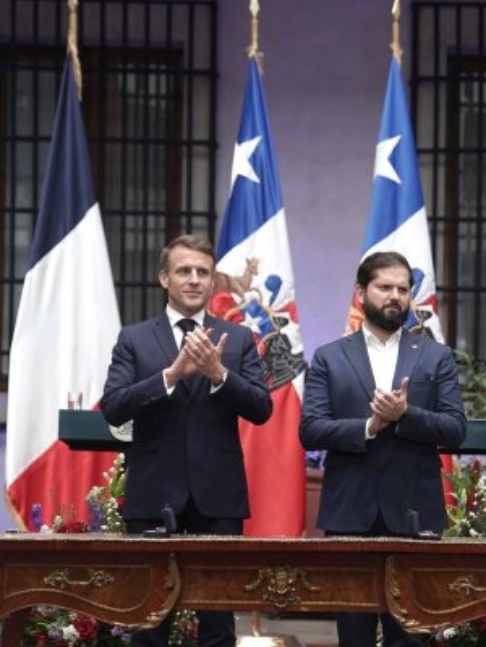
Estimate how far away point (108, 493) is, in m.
11.185
